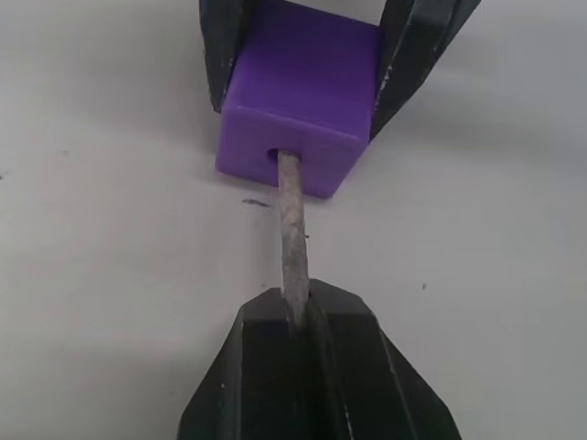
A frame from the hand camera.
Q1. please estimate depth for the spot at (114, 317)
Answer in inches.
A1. 4.0 in

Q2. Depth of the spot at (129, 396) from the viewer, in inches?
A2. 3.8 in

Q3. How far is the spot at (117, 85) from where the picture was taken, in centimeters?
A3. 13.0 cm

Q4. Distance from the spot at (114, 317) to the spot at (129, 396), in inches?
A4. 0.6 in

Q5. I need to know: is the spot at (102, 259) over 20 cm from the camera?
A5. no

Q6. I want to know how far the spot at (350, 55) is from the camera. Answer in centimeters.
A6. 11.2 cm

